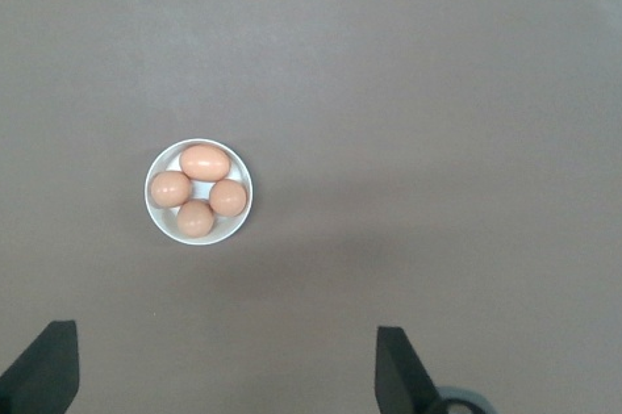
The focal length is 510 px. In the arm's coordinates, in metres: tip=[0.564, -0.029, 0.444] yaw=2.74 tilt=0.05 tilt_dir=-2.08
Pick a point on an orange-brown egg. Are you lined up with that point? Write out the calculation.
Orange-brown egg: pixel (196, 218)
Spot straight below the gripper: (250, 179)
Offset right in the picture ≈ -0.059 m
Offset up in the picture ≈ -0.040 m
Picture right, in the arm's axes = (cos(yaw), sin(yaw)) = (cos(2.74), sin(2.74)) = (-0.920, 0.391)
Picture up, in the arm's axes = (-sin(yaw), cos(yaw)) = (-0.391, -0.920)
Move = offset right · picture right + offset up · picture up = -0.059 · (-0.920, 0.391) + (-0.040) · (-0.391, -0.920) = (0.070, 0.014) m
Goal = tip + move = (0.564, -0.029) + (0.070, 0.014) = (0.634, -0.015) m
Length of the move = √(0.070² + 0.014²) = 0.071 m
Lined up (within 0.02 m)? 0.071 ≥ 0.02, so no
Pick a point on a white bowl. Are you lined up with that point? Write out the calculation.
White bowl: pixel (166, 162)
Spot straight below the gripper: (250, 179)
Offset right in the picture ≈ -0.096 m
Offset up in the picture ≈ 0.020 m
Picture right, in the arm's axes = (cos(yaw), sin(yaw)) = (cos(2.74), sin(2.74)) = (-0.920, 0.391)
Picture up, in the arm's axes = (-sin(yaw), cos(yaw)) = (-0.391, -0.920)
Move = offset right · picture right + offset up · picture up = -0.096 · (-0.920, 0.391) + 0.020 · (-0.391, -0.920) = (0.081, -0.056) m
Goal = tip + move = (0.564, -0.029) + (0.081, -0.056) = (0.645, -0.085) m
Length of the move = √(0.081² + (-0.056)²) = 0.098 m
Lined up (within 0.02 m)? 0.098 ≥ 0.02, so no
